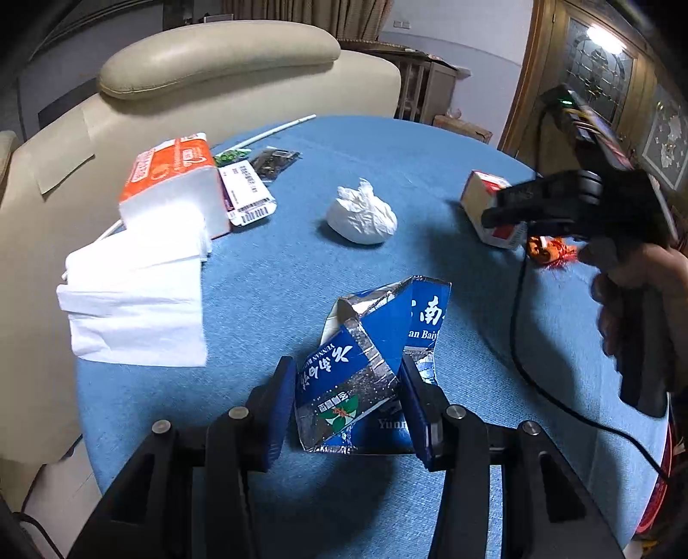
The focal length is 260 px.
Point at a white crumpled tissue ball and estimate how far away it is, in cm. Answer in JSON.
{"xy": [361, 215], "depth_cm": 19.7}
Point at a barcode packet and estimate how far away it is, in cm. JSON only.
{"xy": [247, 194], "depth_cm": 23.7}
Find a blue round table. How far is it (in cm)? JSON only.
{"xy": [280, 267], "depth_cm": 20.2}
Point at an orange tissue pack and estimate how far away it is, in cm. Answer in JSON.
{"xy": [172, 181], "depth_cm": 15.7}
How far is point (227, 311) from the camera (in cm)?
17.3
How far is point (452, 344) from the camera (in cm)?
17.0
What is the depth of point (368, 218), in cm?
19.8
